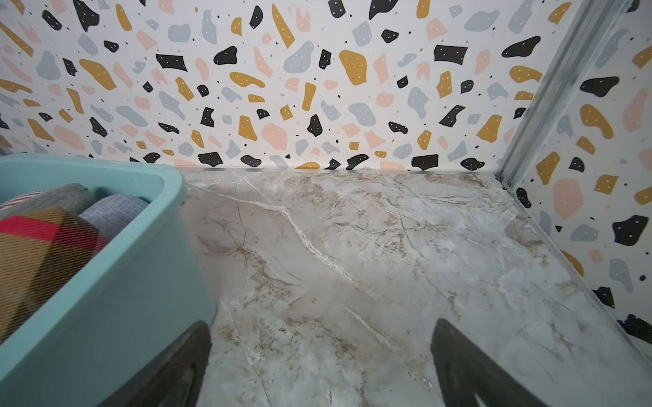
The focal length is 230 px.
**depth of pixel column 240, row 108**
472 mm.

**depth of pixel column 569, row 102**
376 mm.

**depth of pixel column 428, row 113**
442 mm.

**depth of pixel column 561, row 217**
387 mm.

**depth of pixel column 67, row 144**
555 mm.

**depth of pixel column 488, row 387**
65 mm.

